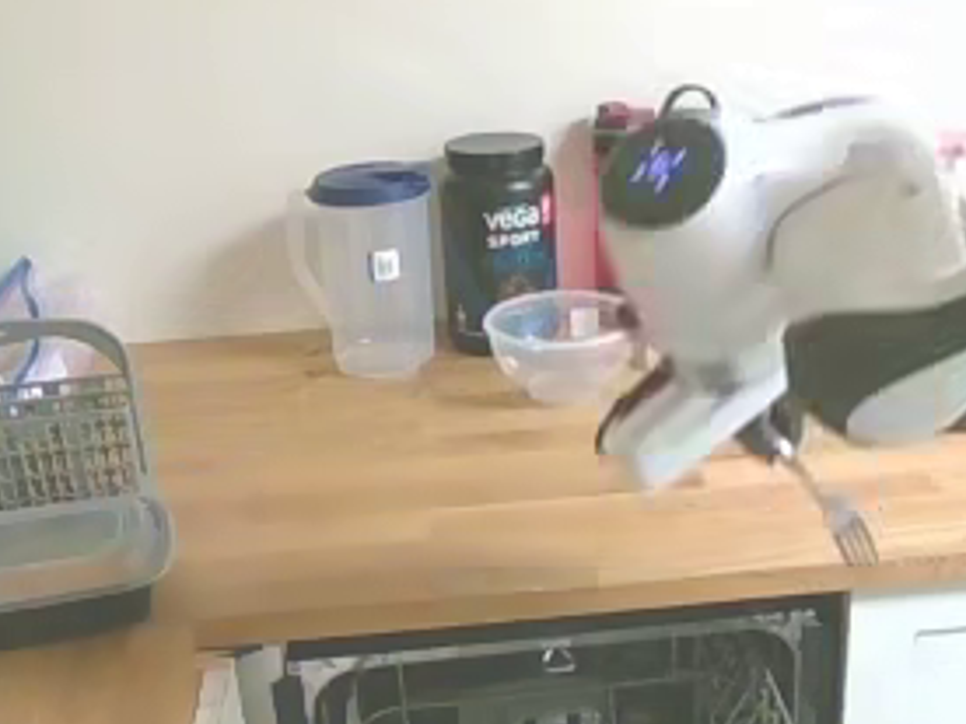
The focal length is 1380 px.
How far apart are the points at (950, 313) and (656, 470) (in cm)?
26.5
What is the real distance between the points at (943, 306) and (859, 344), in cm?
4.1
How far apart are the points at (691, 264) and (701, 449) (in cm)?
21.4
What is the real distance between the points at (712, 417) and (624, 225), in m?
0.202
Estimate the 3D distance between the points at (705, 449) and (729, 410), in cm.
3.3
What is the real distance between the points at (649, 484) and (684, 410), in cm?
6.3
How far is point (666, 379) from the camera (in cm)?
82.2
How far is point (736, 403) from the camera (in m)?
0.861
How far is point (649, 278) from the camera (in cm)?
70.8
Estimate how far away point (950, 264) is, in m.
0.657
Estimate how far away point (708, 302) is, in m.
0.718
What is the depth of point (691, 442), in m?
0.863
